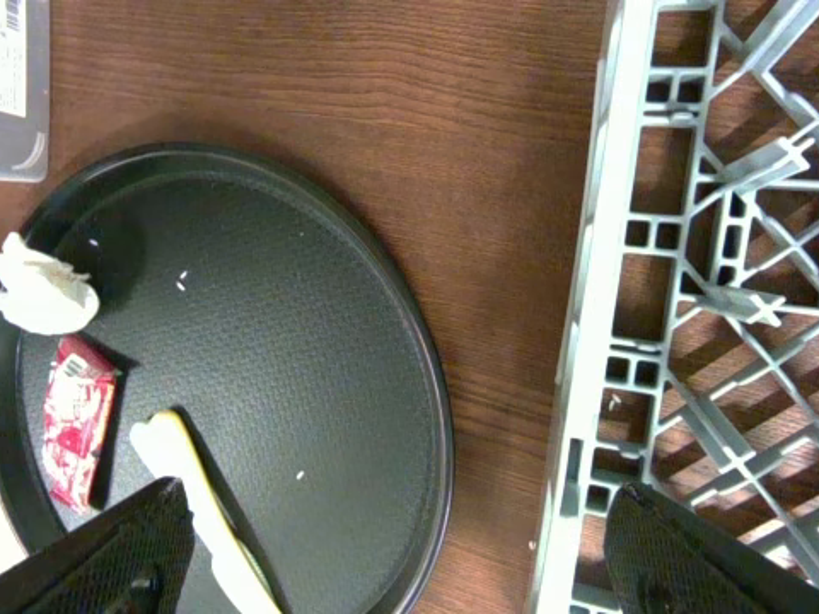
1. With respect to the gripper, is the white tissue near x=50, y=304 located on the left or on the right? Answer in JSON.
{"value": "left"}
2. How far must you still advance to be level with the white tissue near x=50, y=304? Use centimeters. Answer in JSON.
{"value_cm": 25.2}
